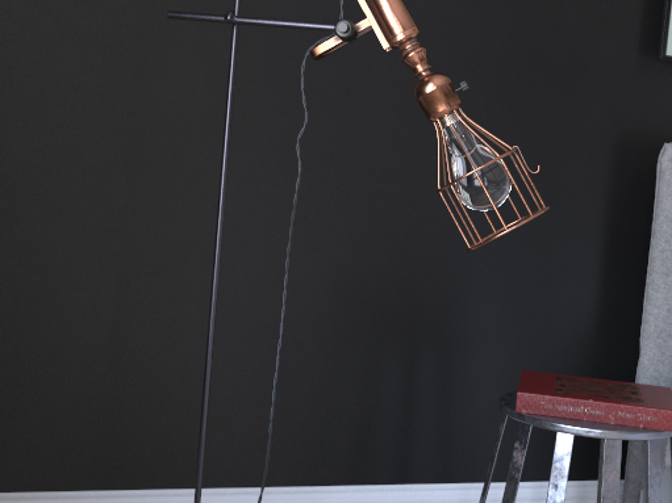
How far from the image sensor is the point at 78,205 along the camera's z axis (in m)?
2.75

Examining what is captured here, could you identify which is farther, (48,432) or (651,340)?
(651,340)

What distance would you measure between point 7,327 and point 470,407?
1.22 metres

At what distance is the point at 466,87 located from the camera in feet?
7.17

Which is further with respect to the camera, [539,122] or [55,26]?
[539,122]

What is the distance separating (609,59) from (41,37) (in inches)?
58.7

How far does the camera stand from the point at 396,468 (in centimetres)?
309

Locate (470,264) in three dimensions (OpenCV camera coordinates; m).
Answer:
(0.36, 0.03, 3.09)

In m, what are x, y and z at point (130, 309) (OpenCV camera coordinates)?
(-0.49, 0.14, 2.82)

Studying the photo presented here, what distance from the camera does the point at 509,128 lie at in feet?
10.1

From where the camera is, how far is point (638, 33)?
317 cm

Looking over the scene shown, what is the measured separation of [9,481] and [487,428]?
4.07 feet

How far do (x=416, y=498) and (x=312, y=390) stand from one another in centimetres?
42

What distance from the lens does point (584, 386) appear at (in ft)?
8.57

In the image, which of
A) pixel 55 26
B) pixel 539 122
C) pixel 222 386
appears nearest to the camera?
pixel 55 26

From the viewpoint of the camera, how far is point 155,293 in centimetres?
283

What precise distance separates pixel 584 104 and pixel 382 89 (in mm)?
589

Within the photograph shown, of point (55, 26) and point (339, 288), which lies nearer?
point (55, 26)

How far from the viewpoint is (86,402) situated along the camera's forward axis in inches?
111

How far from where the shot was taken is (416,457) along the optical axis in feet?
10.2

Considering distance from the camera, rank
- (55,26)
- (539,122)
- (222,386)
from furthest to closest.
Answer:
(539,122) → (222,386) → (55,26)

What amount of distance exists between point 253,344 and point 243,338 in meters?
0.03

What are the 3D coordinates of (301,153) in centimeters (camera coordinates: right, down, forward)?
(-8, -25, 290)
